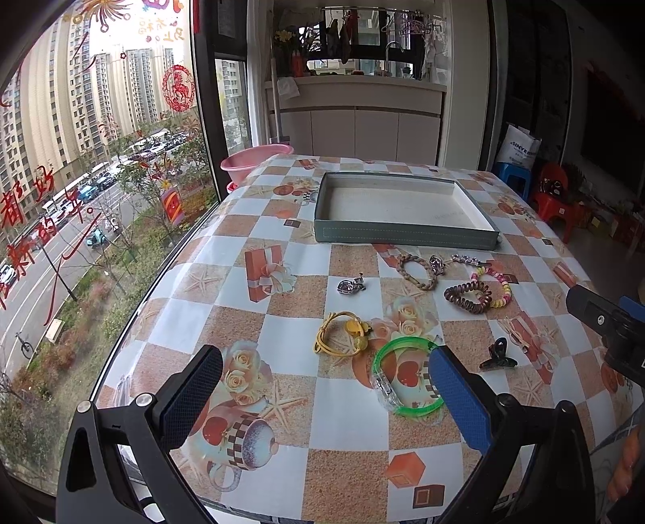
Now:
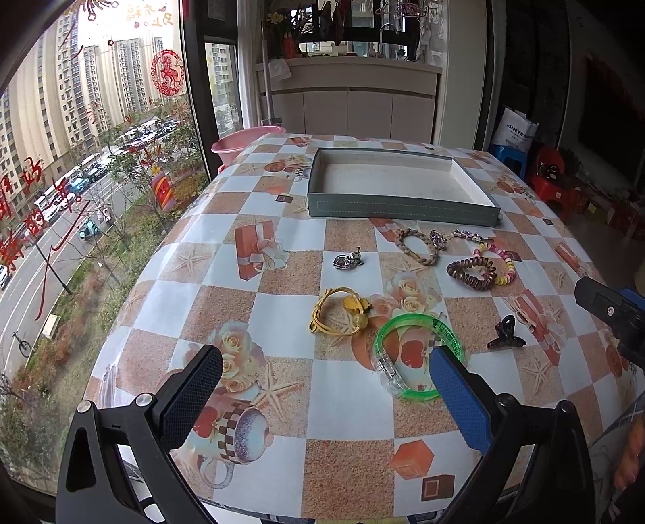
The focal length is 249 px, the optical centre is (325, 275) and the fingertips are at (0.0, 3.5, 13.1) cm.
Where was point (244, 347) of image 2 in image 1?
[253, 365]
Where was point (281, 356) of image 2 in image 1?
[288, 374]
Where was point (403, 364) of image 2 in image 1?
[399, 383]
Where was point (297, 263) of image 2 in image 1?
[303, 287]
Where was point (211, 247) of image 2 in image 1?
[223, 269]
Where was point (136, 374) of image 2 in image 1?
[150, 386]
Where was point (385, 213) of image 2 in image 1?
[388, 238]
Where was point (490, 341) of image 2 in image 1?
[483, 362]
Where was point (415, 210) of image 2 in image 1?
[416, 236]
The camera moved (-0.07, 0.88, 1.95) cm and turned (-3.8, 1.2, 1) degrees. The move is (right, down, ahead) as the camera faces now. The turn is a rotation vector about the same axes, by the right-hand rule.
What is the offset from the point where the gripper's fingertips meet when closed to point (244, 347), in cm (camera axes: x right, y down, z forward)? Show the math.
Same point in image 1: (253, 365)
Lens distortion: small
Without the rotation = (253, 365) rotated by (3.8, -1.2, -1) degrees = (250, 348)
Disparity in x = 250 - 244 = 6 px, too small to triangulate
Estimated depth ≈ 20.2 cm
Right of the camera ≈ -7.1 cm
Down from the camera ≈ 6.3 cm
Offset = (right, down, depth) - fingertips = (-7.1, 6.3, 20.2) - (0.0, 3.5, 13.1) = (-7.1, 2.8, 7.1) cm
Would closing now pinch that exact spot? no
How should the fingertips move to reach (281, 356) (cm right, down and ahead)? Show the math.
Same point in image 1: (288, 374)
Lens distortion: small
Without the rotation = (288, 374) rotated by (3.8, -1.2, -1) degrees = (285, 356)
Disparity in x = 285 - 281 = 4 px, too small to triangulate
Estimated depth ≈ 19.8 cm
Right of the camera ≈ -3.6 cm
Down from the camera ≈ 6.7 cm
Offset = (right, down, depth) - fingertips = (-3.6, 6.7, 19.8) - (0.0, 3.5, 13.1) = (-3.6, 3.2, 6.7) cm
Would closing now pinch that exact spot? no
